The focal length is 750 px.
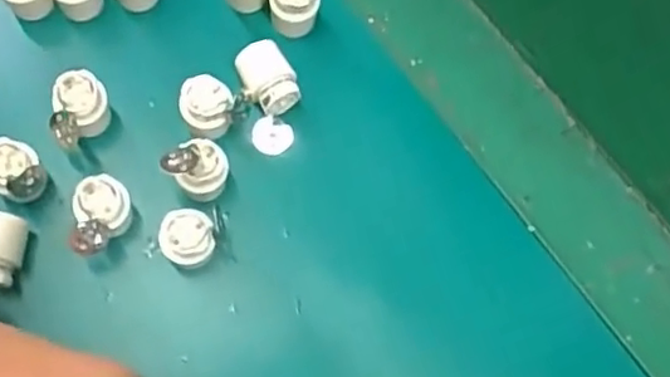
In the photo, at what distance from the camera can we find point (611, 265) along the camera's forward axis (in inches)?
12.64

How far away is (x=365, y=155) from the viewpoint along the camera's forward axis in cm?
32.4

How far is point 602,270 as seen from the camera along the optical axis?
319 millimetres

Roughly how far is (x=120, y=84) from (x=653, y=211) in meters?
0.238

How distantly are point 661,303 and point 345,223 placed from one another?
134 mm

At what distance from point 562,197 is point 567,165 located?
0.016 metres

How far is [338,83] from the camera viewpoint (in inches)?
13.05

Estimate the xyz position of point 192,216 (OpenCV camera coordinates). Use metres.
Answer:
(-0.054, 0.011, 0.282)

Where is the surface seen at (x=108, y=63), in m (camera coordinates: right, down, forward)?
(-0.100, -0.056, 0.327)

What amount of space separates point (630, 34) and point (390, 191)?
147 mm

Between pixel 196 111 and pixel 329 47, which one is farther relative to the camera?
pixel 329 47

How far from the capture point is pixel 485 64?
345 millimetres

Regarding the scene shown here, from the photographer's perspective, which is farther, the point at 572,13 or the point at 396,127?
the point at 572,13

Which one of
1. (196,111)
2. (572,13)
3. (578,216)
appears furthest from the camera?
(572,13)

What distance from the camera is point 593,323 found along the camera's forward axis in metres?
0.312

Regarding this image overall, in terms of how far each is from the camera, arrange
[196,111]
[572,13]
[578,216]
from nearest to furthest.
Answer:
[196,111] < [578,216] < [572,13]

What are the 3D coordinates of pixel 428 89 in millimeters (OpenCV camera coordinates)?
(41, -44, 337)

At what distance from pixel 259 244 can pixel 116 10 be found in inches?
4.89

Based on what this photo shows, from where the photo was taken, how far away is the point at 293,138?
1.050 feet

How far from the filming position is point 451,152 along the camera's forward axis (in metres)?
0.328

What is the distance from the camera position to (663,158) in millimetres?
346

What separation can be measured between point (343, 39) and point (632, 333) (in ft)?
0.569

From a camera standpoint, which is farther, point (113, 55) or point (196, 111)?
point (113, 55)
